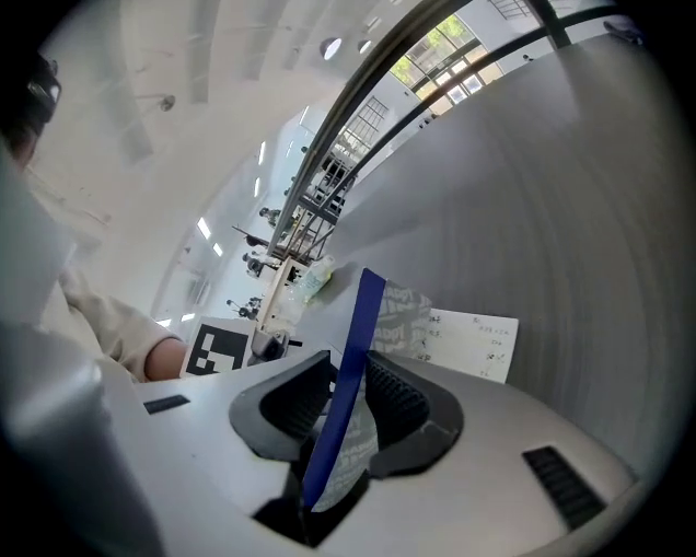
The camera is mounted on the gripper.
> State how much farther from the camera the surface at (386, 210) is than the surface at (406, 274). Roughly is fine. Answer in a sentence.
Depth difference is 0.11 m.
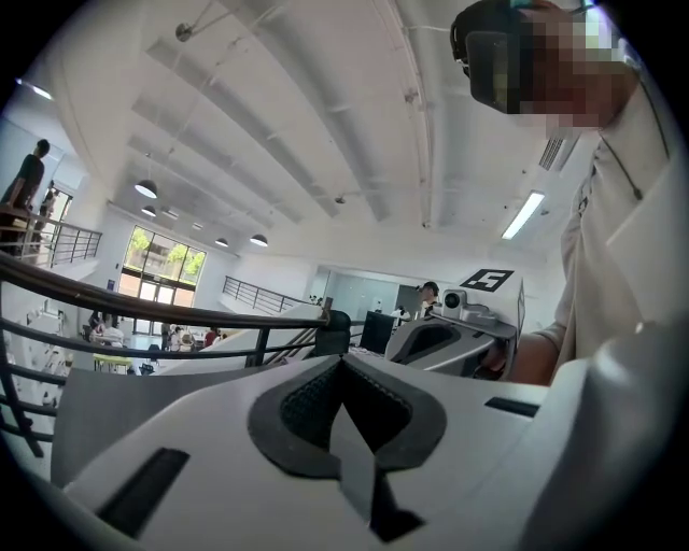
> State how much farther from the camera the surface at (320, 212) is than the surface at (398, 188). Roughly is fine. Answer in a sentence.
Depth difference is 1.81 m.
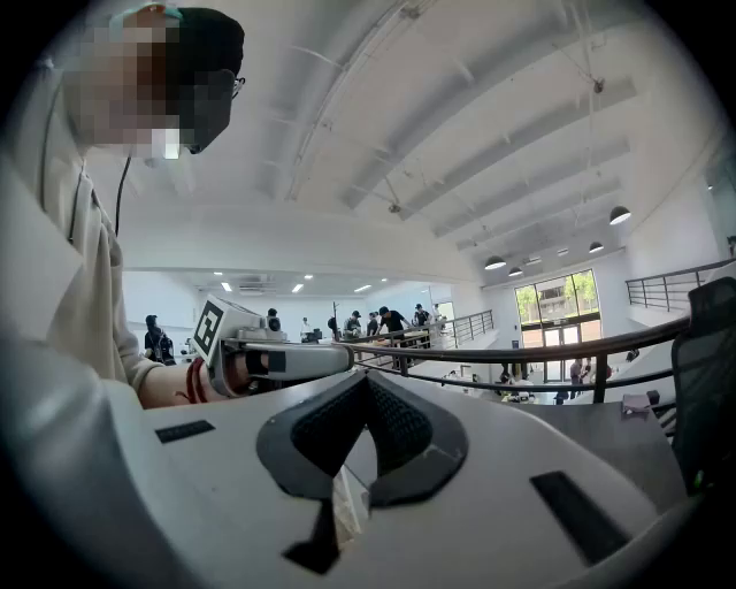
> State how much farther from the camera the surface at (482, 230) is than the surface at (343, 224). Roughly is fine. Answer in a sentence.
Depth difference is 1.57 m.
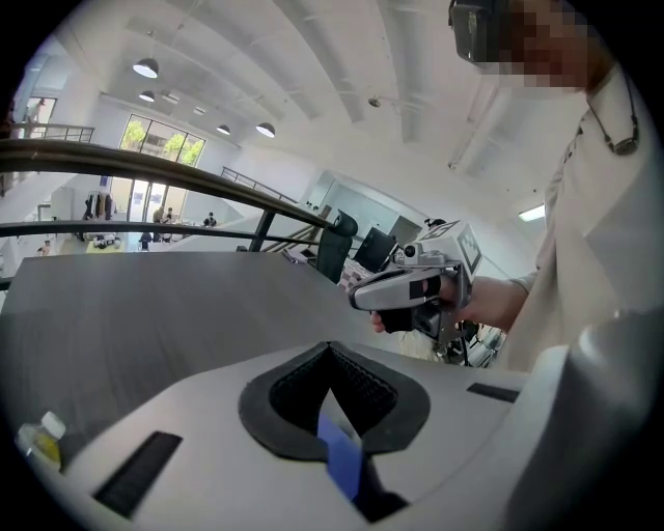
> State how much farther from the camera the surface at (297, 141) is than the surface at (416, 137). Roughly is fine. Answer in a sentence.
Depth difference is 1.57 m.
